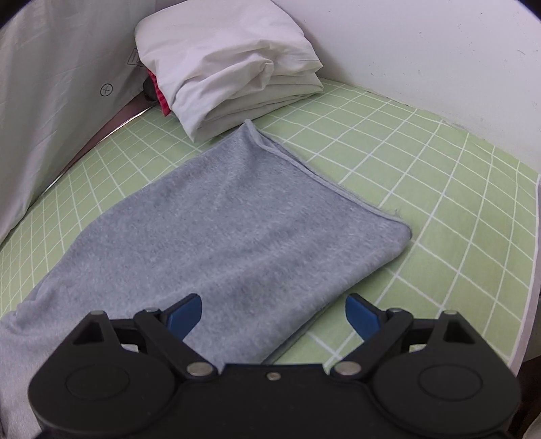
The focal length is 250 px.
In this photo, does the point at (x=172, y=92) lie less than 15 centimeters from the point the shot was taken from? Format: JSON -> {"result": false}
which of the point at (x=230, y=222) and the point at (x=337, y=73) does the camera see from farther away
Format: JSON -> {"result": "point at (x=337, y=73)"}
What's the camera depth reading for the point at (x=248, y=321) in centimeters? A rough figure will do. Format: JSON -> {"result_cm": 17}
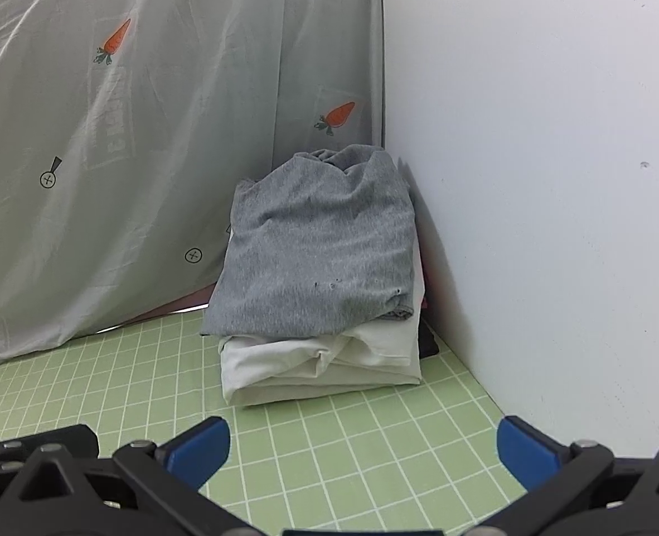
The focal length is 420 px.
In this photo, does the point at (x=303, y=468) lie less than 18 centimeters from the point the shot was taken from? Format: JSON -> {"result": false}
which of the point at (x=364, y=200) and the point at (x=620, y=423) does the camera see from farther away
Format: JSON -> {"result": "point at (x=364, y=200)"}
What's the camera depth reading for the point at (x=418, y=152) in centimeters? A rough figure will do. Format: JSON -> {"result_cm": 51}
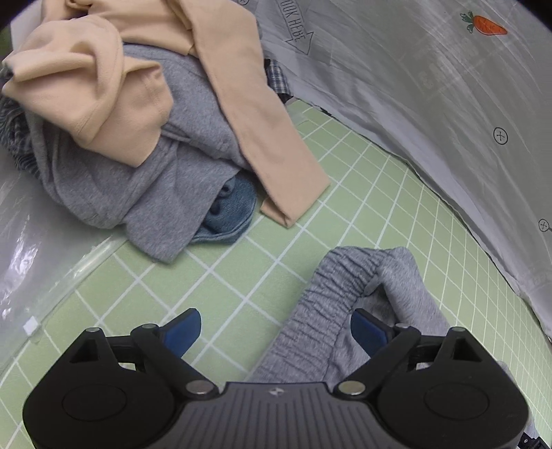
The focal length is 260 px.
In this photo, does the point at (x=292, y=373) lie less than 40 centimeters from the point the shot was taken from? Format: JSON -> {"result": true}
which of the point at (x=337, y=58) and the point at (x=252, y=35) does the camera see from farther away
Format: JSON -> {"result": "point at (x=337, y=58)"}
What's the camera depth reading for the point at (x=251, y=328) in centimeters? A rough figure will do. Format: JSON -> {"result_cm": 22}
